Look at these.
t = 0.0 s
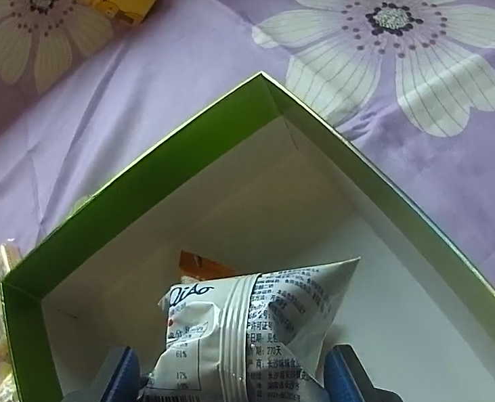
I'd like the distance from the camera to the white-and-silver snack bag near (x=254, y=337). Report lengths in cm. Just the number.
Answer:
10.3
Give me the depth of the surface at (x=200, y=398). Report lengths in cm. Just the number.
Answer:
10.2
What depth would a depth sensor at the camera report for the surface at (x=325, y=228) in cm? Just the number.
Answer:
24.3
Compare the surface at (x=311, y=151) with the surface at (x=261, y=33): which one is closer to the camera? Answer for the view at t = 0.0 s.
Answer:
surface at (x=311, y=151)
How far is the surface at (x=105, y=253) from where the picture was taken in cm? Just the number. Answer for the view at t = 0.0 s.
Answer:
25.3
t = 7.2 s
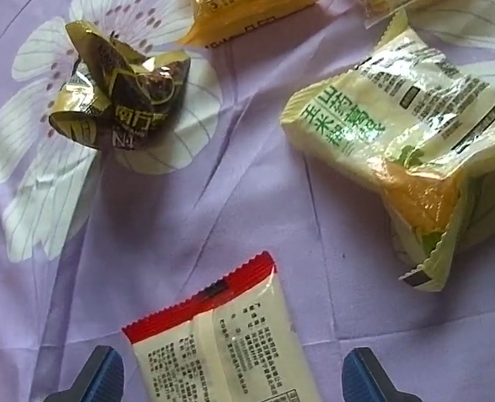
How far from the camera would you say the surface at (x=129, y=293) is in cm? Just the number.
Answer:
18.4
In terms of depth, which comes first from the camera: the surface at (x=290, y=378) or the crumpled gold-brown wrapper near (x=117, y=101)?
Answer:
surface at (x=290, y=378)
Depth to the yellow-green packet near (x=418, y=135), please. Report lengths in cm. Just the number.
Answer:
12.3
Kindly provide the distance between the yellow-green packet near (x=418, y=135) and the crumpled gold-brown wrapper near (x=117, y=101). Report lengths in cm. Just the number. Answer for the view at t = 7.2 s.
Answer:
12.6
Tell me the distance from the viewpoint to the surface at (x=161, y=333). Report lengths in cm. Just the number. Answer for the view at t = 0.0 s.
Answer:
24.6
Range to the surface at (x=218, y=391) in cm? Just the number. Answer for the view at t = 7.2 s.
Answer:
13.9
